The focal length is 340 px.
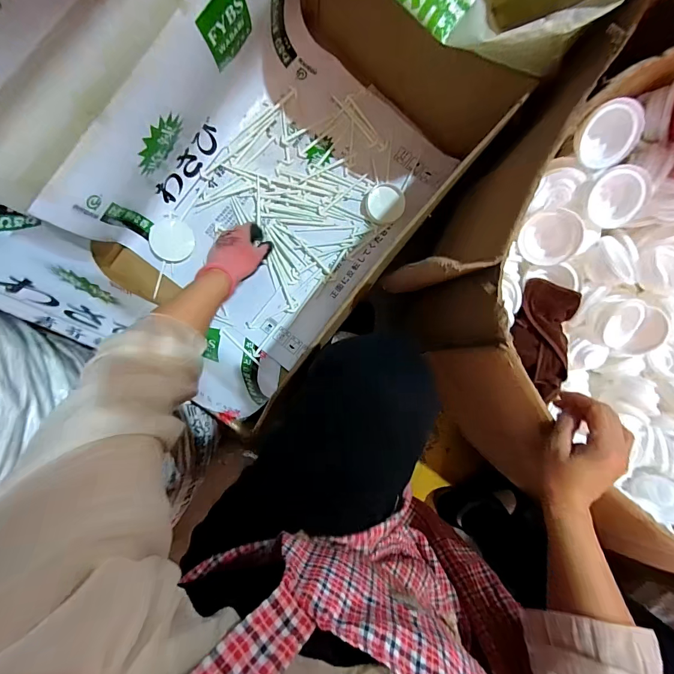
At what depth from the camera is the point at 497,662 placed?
14.96 inches

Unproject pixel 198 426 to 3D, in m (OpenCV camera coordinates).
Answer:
(-0.250, 0.161, 0.623)

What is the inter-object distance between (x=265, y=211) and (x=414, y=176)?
32.4 cm

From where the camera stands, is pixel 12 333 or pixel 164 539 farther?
pixel 12 333

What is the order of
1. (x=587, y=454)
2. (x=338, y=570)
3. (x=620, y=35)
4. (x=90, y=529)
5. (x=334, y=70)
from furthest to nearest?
1. (x=334, y=70)
2. (x=620, y=35)
3. (x=587, y=454)
4. (x=338, y=570)
5. (x=90, y=529)

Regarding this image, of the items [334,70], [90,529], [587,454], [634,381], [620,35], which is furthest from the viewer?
[334,70]

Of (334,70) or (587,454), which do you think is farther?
(334,70)

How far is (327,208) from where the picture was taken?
0.723 metres

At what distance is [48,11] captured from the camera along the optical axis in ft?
1.311

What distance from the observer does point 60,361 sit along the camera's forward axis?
1.418 ft

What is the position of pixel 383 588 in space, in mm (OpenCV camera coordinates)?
(37, 202, 276)

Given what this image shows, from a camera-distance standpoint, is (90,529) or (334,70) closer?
(90,529)

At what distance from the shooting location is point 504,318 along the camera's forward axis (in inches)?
14.31

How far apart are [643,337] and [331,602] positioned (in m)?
0.551

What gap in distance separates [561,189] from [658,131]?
0.123 m

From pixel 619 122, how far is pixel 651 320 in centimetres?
26.9

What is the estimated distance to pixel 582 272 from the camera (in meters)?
0.496

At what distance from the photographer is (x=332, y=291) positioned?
733mm

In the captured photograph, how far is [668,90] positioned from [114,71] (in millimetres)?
714

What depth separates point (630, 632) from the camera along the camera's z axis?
30.6 cm

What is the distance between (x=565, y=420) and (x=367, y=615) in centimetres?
27.9

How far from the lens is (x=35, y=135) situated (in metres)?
0.438

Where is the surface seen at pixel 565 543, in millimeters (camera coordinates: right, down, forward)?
(231, 209, 348)
